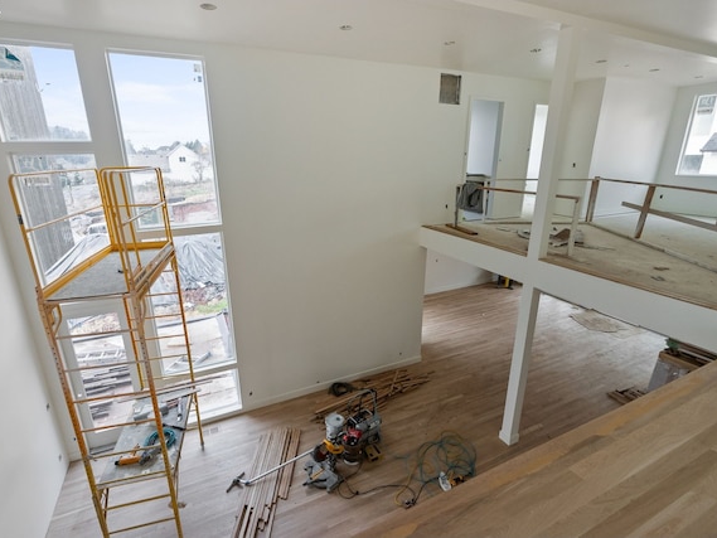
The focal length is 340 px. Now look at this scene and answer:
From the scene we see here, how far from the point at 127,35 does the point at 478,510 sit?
197 inches

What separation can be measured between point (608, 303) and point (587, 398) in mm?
3186

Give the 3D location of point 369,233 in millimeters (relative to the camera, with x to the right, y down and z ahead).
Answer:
(172, -564, 5467)

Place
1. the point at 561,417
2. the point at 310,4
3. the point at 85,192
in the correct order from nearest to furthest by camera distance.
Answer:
the point at 310,4 → the point at 85,192 → the point at 561,417

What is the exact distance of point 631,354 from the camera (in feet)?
23.3

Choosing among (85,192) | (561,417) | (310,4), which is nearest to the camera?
(310,4)

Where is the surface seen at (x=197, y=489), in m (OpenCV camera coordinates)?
(-1.94, 2.65, 4.02)

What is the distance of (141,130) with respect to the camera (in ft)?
12.7

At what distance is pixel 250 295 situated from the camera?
15.8 ft

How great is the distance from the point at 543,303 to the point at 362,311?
609 cm

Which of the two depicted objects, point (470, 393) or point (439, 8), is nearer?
point (439, 8)

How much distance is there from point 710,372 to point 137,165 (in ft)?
17.5

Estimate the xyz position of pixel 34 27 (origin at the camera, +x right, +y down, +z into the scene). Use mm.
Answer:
(-3152, -2350, 3191)

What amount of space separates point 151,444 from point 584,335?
8.31m

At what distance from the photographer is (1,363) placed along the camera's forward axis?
3.11m

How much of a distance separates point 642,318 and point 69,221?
5938 millimetres

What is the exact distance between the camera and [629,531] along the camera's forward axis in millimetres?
1158

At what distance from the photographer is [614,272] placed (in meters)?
3.51

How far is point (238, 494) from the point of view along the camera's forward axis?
396 centimetres

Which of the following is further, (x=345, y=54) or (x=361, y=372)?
(x=361, y=372)

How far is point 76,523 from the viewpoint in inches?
141

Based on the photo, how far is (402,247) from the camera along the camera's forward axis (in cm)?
582

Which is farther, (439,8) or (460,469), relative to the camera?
(460,469)
